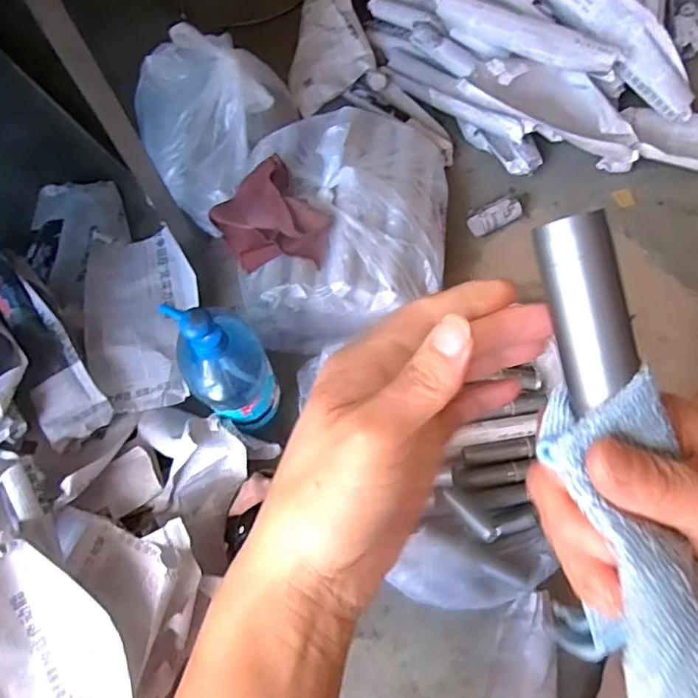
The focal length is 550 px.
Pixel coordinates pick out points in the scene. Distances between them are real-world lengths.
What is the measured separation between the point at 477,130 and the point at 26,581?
2.726ft

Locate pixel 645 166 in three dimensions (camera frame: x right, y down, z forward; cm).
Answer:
(44.6, -27.5, 83.5)

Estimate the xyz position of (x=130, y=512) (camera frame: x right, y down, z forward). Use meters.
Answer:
(-0.262, 0.196, 0.664)

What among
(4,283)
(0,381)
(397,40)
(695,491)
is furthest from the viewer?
(397,40)

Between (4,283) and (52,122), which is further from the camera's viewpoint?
(52,122)

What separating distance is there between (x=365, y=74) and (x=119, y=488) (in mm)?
711

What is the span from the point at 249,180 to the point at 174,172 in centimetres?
14.0

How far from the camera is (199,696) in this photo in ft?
0.63

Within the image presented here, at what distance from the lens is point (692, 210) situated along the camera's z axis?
80.4cm

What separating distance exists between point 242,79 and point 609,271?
2.203 ft

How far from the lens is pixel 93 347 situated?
0.74 meters

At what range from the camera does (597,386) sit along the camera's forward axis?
20.1 cm

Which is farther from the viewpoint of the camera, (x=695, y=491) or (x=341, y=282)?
(x=341, y=282)

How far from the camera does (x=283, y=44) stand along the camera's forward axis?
105.9 cm

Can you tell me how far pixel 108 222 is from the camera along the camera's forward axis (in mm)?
838

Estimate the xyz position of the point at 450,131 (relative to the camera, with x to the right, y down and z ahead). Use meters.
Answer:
(0.161, -0.344, 0.880)

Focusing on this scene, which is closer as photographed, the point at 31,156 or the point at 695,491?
the point at 695,491

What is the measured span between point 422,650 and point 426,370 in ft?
1.90

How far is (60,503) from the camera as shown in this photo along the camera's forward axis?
628 millimetres

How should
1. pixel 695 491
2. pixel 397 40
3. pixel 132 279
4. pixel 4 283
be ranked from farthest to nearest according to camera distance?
pixel 397 40, pixel 132 279, pixel 4 283, pixel 695 491

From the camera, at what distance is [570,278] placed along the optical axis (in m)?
0.20

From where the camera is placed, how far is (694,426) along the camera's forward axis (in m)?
0.21

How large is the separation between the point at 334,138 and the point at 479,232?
25.2 centimetres
